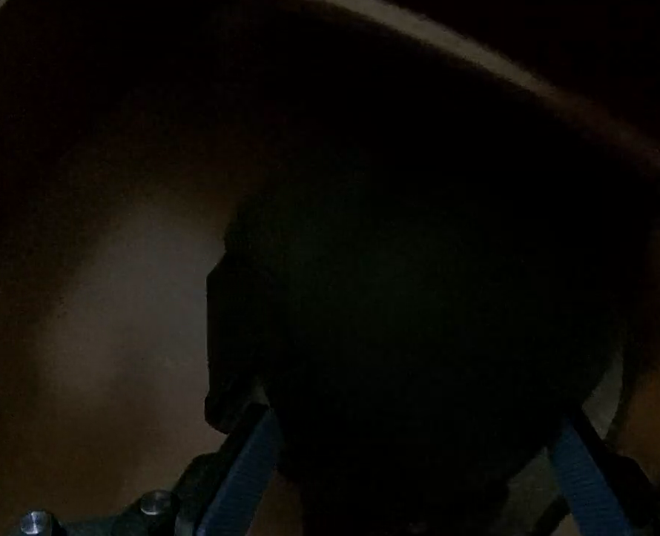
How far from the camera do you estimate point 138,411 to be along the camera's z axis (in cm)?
14.2

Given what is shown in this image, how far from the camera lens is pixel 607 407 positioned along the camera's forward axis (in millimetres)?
103

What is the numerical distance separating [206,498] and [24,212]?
0.521ft

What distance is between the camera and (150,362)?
0.146 metres

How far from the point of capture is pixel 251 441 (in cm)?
10.3

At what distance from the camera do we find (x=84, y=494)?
13.8 centimetres

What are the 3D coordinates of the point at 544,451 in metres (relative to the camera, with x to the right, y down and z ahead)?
(0.057, 0.050, 0.106)

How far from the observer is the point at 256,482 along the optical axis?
103 millimetres

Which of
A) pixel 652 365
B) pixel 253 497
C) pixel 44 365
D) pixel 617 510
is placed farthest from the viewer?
pixel 44 365

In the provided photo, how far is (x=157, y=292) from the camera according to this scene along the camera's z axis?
0.498 feet

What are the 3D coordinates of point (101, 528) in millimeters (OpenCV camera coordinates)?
(-47, 48, 70)

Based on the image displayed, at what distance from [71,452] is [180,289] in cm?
7.7

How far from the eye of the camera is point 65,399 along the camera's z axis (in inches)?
5.78

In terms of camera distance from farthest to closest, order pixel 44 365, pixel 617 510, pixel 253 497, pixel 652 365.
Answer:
1. pixel 44 365
2. pixel 652 365
3. pixel 253 497
4. pixel 617 510

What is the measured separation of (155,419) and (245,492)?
6.0 cm

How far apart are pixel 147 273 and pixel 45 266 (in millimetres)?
53

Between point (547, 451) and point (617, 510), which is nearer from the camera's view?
point (617, 510)

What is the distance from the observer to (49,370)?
0.151 m

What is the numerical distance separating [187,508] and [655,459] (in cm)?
14.8

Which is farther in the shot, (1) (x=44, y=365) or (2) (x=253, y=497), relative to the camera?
(1) (x=44, y=365)

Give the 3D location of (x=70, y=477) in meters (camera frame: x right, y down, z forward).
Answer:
(-0.102, 0.075, 0.140)

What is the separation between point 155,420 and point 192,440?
0.60 inches

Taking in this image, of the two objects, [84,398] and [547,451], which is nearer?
[547,451]
